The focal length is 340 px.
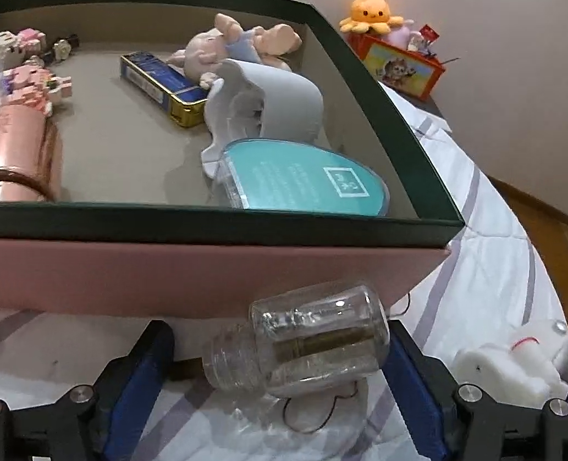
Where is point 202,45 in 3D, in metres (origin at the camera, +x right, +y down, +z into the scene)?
(-0.047, -0.108, 0.172)

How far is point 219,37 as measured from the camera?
16.9 centimetres

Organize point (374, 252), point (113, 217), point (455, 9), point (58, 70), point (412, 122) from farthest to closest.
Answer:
point (455, 9), point (412, 122), point (58, 70), point (374, 252), point (113, 217)

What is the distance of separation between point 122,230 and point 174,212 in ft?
0.05

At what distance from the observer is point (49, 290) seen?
0.09 m

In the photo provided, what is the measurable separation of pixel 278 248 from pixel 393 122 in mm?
89

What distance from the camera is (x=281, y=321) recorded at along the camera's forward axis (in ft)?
0.32

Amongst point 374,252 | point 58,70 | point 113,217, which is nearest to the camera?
point 113,217

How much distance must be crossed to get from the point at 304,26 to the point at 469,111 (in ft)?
4.77

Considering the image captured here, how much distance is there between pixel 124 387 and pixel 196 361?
0.125 ft

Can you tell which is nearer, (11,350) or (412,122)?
(11,350)

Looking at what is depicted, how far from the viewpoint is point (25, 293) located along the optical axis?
87 millimetres

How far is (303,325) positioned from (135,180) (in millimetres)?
101

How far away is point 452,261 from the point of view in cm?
17.3

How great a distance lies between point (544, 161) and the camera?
1529mm

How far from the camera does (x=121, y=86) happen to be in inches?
7.30

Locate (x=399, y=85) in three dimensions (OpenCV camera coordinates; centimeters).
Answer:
(40.8, -50.8, 106.8)

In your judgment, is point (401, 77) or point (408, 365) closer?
point (408, 365)

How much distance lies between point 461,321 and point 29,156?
0.20m

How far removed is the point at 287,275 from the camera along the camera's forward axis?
98mm

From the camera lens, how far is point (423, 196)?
0.12 metres

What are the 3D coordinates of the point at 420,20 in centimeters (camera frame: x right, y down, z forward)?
(53.5, -81.1, 105.0)
